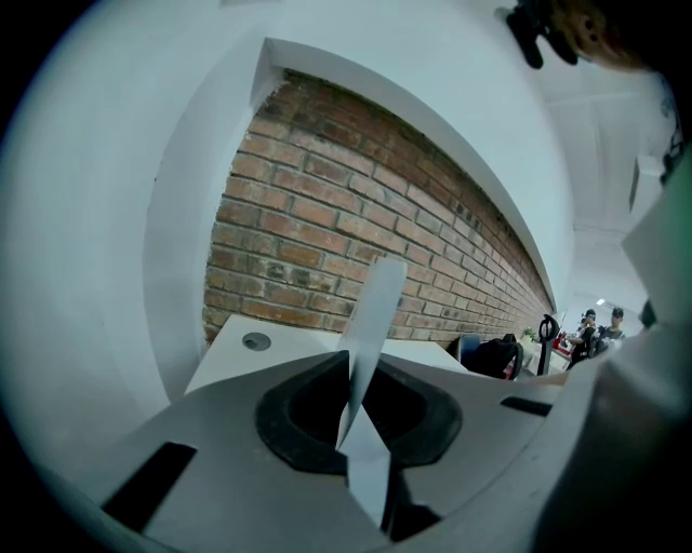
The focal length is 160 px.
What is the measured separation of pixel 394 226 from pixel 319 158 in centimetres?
28.4

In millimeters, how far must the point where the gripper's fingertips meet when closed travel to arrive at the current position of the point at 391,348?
493

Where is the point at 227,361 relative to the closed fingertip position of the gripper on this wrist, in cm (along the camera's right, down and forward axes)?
(-24.7, 11.7, 14.6)

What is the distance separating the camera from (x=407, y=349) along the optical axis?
21.83 inches

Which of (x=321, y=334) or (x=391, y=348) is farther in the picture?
(x=391, y=348)

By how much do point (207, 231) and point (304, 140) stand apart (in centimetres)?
33.3

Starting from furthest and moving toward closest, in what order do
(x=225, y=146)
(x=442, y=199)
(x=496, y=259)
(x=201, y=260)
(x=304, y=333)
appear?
(x=496, y=259) > (x=442, y=199) > (x=304, y=333) > (x=201, y=260) > (x=225, y=146)

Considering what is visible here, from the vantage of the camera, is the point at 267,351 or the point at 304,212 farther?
the point at 304,212

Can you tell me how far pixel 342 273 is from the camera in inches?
18.21

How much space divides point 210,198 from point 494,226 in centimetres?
109.0

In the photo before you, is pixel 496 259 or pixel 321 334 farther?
pixel 496 259

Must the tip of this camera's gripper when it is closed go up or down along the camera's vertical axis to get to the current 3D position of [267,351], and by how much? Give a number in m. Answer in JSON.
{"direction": "down", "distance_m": 0.121}

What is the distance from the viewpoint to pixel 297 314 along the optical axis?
1.489ft

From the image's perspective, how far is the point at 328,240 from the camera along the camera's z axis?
0.426m

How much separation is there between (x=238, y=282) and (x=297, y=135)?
0.413 meters

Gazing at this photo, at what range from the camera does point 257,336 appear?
1.176ft

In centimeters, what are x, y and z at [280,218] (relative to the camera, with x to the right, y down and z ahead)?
(-17.0, -14.1, 37.7)

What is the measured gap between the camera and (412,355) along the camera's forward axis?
20.47 inches

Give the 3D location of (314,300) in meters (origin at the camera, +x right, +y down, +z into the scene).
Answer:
(-0.100, 0.074, 0.458)

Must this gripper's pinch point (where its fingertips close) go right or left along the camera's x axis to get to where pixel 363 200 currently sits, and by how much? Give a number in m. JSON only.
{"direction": "right", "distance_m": 0.033}

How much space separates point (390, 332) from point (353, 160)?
0.575 metres

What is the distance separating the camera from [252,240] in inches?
14.55

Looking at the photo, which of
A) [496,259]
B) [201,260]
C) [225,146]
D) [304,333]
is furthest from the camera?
[496,259]

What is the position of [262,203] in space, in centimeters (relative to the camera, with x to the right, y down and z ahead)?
(-21.3, -17.6, 35.4)

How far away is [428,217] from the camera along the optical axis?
1.648 feet

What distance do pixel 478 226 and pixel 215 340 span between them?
0.977 meters

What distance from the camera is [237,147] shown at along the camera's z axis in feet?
0.966
